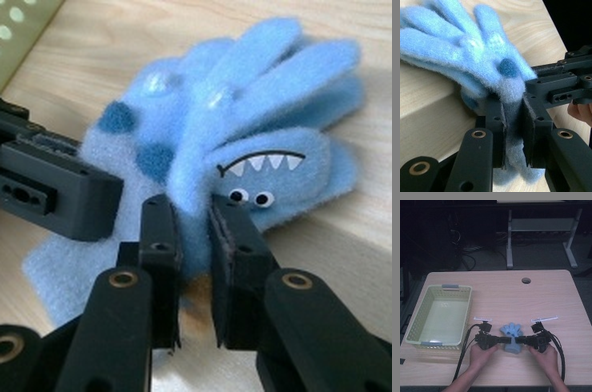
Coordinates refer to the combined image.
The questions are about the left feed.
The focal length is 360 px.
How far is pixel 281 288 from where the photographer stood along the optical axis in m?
0.066

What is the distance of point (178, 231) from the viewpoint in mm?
94

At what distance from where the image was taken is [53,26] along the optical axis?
0.791ft

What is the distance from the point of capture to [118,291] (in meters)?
0.062

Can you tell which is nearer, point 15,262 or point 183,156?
point 183,156

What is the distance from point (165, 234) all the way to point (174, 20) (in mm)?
145

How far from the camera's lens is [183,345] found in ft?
0.396

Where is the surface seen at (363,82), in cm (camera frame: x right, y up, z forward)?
(5.6, 3.9, 12.8)

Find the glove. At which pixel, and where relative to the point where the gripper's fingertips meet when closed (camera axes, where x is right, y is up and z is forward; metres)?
(247, 139), offset (0.019, 0.024, -0.014)

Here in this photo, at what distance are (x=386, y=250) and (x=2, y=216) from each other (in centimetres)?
18.2

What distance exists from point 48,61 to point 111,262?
186 mm

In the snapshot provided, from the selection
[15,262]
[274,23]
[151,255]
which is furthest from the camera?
[15,262]

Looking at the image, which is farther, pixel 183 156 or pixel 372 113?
pixel 372 113

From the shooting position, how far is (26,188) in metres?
0.102

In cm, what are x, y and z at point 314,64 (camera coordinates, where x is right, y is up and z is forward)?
(3.2, 3.6, 10.1)

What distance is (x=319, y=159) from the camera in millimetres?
95

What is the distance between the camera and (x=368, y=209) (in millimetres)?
113

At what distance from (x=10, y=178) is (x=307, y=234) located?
0.096 m
